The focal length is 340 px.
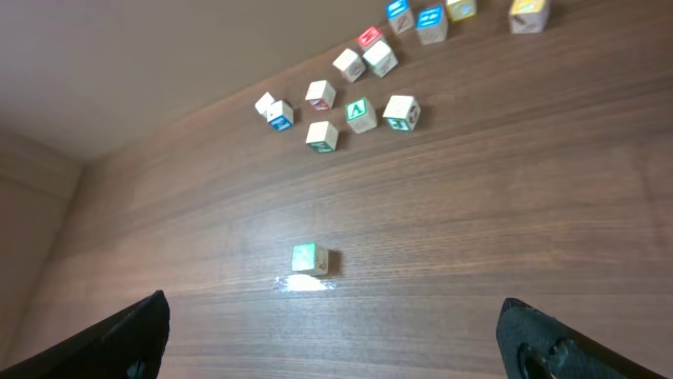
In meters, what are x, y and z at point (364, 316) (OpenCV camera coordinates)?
(0.032, 0.133, 0.355)

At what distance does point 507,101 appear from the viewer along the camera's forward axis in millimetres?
368

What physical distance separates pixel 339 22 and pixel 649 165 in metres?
0.426

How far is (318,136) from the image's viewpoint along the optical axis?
0.455 meters

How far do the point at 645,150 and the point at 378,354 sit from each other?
0.298 metres

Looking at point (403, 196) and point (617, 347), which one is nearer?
point (617, 347)

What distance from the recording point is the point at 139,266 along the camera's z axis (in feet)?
1.973

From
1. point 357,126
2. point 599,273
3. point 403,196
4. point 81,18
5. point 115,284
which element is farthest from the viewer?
point 115,284

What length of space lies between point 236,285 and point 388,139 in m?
0.282

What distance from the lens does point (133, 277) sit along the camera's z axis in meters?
0.598

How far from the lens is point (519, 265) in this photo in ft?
0.986

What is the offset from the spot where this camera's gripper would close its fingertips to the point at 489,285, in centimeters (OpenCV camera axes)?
(14.1, 5.3, 21.2)

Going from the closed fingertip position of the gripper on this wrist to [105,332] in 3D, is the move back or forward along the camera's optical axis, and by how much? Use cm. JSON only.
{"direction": "back", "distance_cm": 2.4}

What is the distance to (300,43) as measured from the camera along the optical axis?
56.5 centimetres

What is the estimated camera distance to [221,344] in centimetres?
43.7

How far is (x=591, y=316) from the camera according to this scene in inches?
10.31

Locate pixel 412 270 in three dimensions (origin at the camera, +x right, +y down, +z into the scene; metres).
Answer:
(0.081, 0.083, 0.348)

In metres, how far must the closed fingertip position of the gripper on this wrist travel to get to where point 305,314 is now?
0.318

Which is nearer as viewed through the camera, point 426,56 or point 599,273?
point 599,273

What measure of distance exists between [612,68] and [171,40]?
0.600 metres

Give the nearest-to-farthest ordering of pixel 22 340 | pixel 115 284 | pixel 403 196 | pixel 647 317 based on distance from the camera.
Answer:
pixel 647 317 < pixel 403 196 < pixel 115 284 < pixel 22 340

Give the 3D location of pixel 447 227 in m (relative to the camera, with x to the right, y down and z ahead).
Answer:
(0.116, 0.040, 0.347)

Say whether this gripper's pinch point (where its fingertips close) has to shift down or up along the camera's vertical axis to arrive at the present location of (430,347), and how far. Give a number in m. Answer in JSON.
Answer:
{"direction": "down", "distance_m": 0.111}

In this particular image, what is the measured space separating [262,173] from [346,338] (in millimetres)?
280

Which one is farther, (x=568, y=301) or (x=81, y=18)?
(x=81, y=18)

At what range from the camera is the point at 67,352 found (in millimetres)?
62

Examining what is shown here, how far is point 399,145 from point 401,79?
10.4cm
